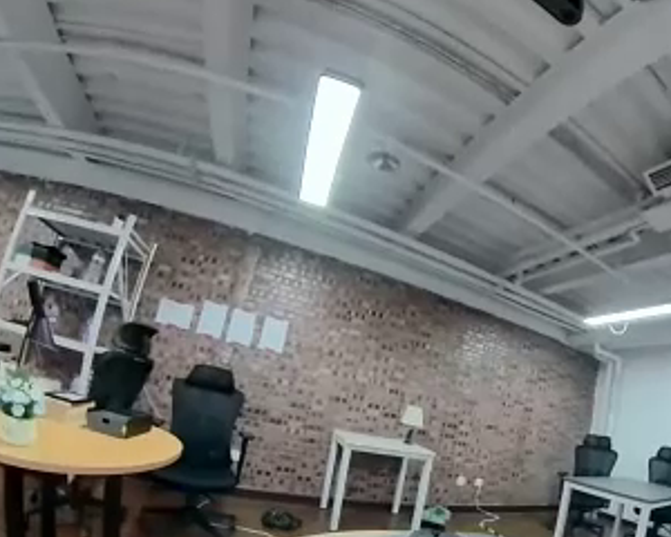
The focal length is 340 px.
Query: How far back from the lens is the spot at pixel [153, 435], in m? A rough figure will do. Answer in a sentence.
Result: The range from the camera to the spot at pixel [153, 435] is 1.37 m.
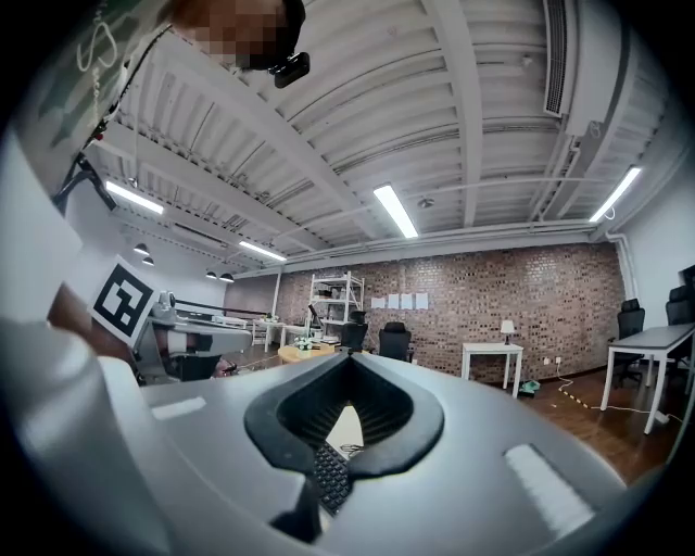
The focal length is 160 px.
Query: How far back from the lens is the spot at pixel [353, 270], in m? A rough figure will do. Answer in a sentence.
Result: The range from the camera to the spot at pixel [353, 270] is 3.79 m.
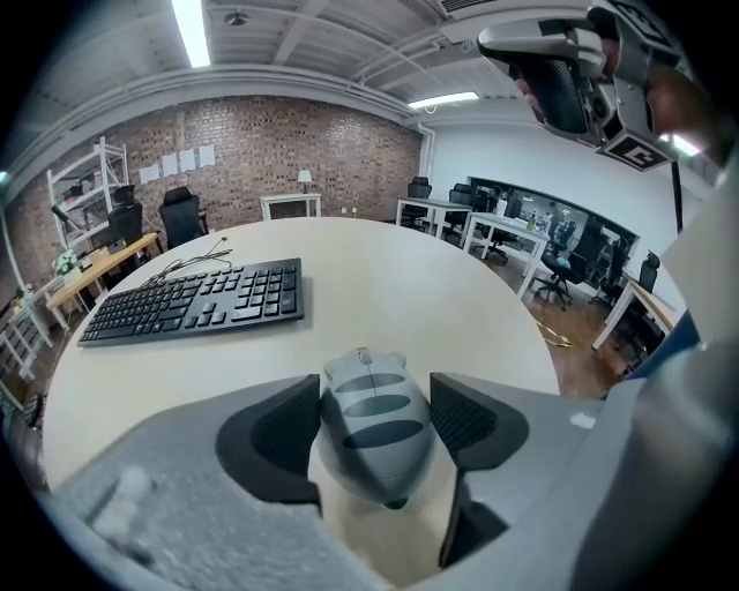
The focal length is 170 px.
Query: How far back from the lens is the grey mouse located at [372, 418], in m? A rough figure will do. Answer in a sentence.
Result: The range from the camera to the grey mouse located at [372, 418] is 0.06 m.
